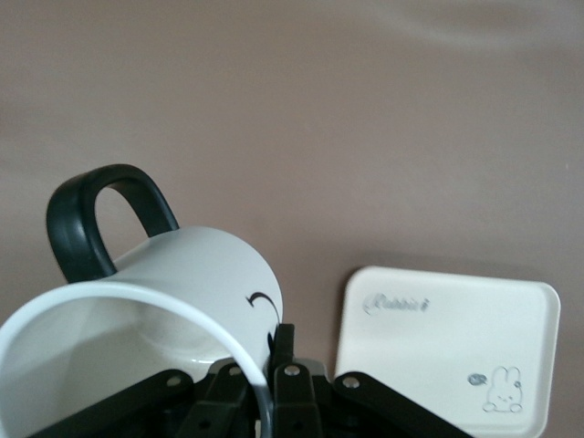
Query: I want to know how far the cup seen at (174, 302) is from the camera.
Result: 0.100 m
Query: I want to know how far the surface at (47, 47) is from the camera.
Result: 0.386 m
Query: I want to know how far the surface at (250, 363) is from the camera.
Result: 0.107 m
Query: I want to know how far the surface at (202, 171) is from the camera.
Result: 0.416 m
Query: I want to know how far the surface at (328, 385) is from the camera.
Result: 0.116 m
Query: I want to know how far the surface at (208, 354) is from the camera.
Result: 0.189 m
